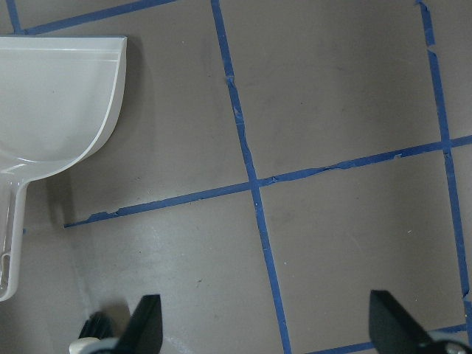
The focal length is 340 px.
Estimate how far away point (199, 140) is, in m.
0.424
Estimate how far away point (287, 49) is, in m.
0.408
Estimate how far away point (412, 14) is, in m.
0.398
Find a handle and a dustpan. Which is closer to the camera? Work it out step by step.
Handle: at (12, 189), depth ≈ 38.0 cm
Dustpan: at (63, 84), depth ≈ 42.0 cm
Compare the depths: 38.0 < 42.0
Answer: handle
